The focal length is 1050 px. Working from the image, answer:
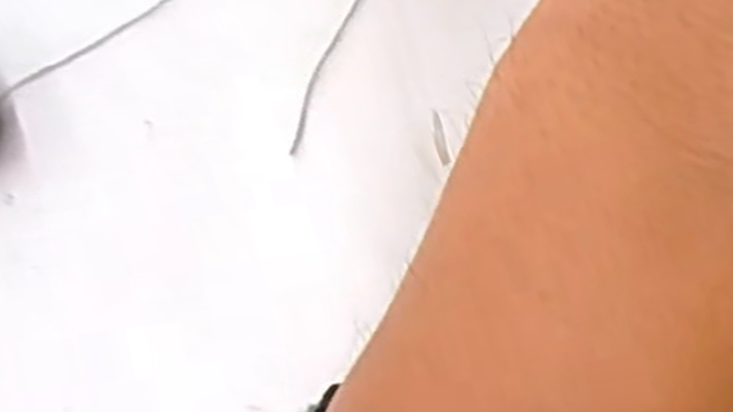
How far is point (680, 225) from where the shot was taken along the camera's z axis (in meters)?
0.121

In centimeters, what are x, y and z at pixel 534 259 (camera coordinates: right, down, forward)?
(2.1, 0.7, 13.0)

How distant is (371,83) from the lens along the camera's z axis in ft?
0.790

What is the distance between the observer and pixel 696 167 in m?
0.119

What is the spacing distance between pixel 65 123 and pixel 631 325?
16.5 centimetres

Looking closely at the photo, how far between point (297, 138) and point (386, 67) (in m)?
0.026

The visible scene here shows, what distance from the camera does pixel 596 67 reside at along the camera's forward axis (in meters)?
0.127

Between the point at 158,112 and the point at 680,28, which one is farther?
the point at 158,112

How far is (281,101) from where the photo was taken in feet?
0.801

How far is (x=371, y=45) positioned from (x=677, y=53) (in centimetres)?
13.0

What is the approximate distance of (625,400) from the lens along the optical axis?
12.5cm

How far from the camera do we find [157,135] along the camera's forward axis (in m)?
0.250

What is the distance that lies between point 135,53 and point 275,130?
0.037 m

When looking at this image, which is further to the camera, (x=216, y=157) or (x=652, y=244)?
(x=216, y=157)

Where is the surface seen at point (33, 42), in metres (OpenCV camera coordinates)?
(-0.077, -0.039, 0.257)

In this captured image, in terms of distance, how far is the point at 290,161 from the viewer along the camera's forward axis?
0.806 feet

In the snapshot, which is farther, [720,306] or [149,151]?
[149,151]

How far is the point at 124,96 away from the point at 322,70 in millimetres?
45

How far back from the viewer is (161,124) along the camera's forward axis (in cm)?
25.0

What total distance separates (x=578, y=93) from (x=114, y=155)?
0.487ft

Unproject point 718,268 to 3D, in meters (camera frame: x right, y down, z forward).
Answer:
(0.041, 0.007, 0.120)
